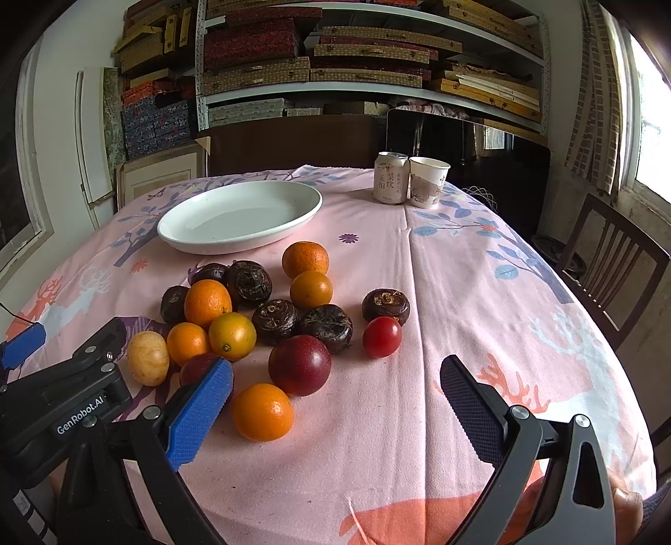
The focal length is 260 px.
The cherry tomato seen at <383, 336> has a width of 2.9 centimetres.
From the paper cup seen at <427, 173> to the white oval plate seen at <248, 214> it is 30.9 centimetres.
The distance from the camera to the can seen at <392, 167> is 40.4 centimetres.
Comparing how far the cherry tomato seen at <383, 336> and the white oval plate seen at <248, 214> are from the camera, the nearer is the cherry tomato.
